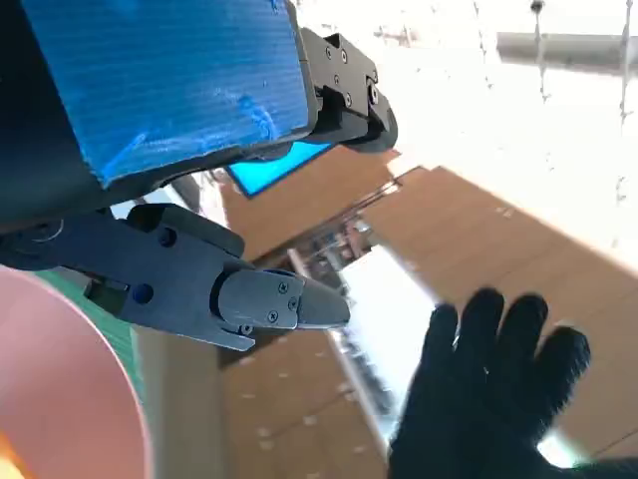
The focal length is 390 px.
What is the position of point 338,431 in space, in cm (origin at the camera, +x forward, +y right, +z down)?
(230.2, 12.3, 112.0)

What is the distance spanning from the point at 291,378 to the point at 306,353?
19.0 cm

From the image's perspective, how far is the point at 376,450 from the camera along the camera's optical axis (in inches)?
86.93

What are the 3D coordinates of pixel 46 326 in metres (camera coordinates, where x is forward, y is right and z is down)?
(0.278, -0.195, 0.061)

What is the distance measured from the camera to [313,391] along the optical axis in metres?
2.470

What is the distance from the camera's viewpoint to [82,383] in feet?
0.948

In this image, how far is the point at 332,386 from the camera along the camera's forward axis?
2.477 meters

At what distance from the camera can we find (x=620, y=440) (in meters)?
1.888

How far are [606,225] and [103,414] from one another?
3784mm

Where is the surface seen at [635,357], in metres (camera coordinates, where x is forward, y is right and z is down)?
(2.118, 1.739, 0.632)

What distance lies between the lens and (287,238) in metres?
3.641

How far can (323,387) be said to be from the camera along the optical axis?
2477 millimetres

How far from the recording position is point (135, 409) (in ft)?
0.939

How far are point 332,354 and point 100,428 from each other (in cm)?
242.1

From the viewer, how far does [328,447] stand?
7.383 feet
